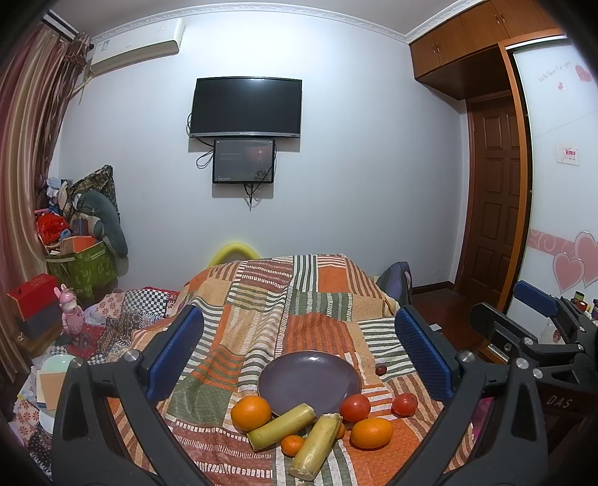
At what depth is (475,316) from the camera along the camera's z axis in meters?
0.109

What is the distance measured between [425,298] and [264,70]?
241.9 centimetres

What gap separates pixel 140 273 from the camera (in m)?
1.447

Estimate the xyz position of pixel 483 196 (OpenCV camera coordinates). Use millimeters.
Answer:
(1740, -422, 1642)

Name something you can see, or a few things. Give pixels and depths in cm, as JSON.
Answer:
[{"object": "smaller screen", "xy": [244, 162], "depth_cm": 137.7}, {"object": "patchwork blanket", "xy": [262, 299], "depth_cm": 70.9}]

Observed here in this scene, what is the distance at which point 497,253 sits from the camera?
4.873 ft

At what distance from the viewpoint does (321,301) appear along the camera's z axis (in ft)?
2.359

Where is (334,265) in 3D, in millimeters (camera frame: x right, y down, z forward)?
(142, 100, 951)

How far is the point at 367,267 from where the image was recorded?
184.4cm

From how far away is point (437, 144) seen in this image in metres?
1.732

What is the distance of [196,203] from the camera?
144.5cm

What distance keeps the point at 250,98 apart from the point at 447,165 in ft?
6.027

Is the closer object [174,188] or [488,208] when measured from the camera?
[174,188]

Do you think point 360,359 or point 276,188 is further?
point 276,188

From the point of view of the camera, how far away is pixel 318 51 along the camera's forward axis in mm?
1337

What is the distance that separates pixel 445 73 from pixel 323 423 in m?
2.283

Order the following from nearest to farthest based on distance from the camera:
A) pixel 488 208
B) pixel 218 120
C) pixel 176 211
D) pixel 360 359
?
pixel 360 359 < pixel 218 120 < pixel 176 211 < pixel 488 208

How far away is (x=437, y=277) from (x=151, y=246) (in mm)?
2628
